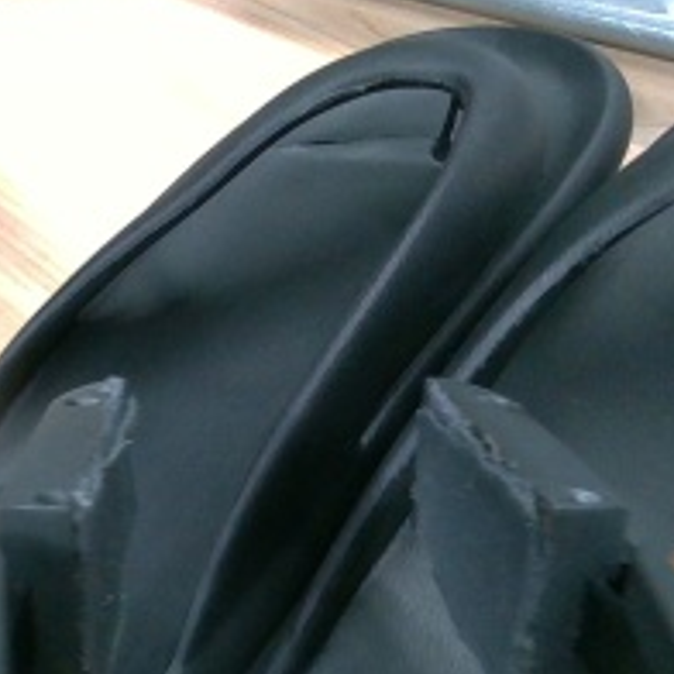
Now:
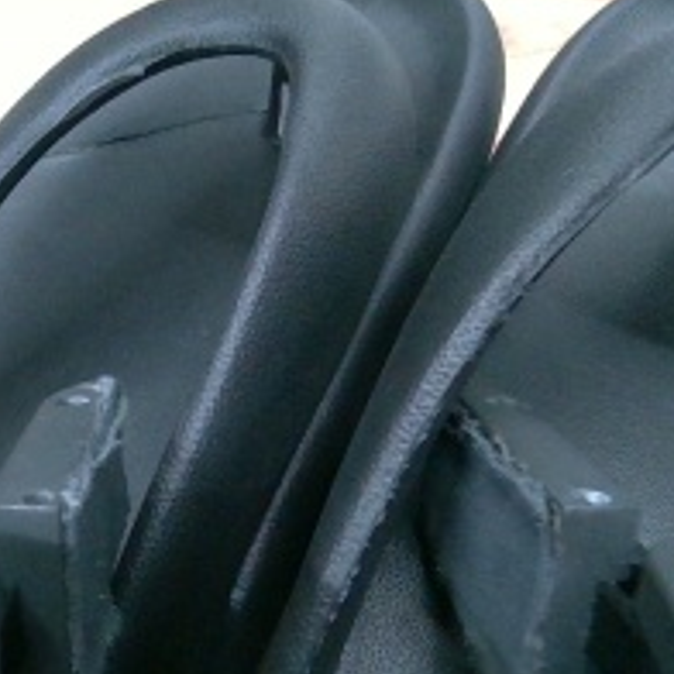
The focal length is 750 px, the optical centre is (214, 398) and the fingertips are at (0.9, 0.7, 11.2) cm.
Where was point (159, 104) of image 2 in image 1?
[369, 119]
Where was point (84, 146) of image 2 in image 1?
[304, 142]
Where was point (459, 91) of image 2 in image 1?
[590, 139]
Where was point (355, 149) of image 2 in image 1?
[499, 159]
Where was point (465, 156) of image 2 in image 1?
[582, 182]
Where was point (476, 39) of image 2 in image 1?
[610, 105]
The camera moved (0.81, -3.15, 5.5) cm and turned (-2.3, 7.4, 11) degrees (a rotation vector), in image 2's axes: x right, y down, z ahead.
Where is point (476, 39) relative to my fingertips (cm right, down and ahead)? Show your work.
In image 1: (610, 105)
Lens distortion: small
Corrected for the turn = (610, 105) rotated by (2.3, -7.4, -11) degrees = (438, 27)
Parallax in x = 438 - 476 = -38 px
Pixels from centre = 438 - 214 = 224 px
Depth = (focal length · move right - pixels from centre · move ahead) / parallax = (750 · 0.81 - 224 · 5.5) / (-38) = (607.5 - 1232) / (-38) = -624.5 / (-38) = 16.4 cm
Right of the camera = (x - centre x) · depth / focal length = (476 - 214) · 16.4 / 750 = 5.7 cm
Down from the camera = (y - centre y) · depth / focal length = (39 - 398) · 16.4 / 750 = -7.9 cm
Offset = (right, down, depth) - fingertips = (5.7, -7.9, 16.4) - (0.9, 0.7, 11.2) = (4.8, -8.6, 5.2) cm
Between the fingers? no
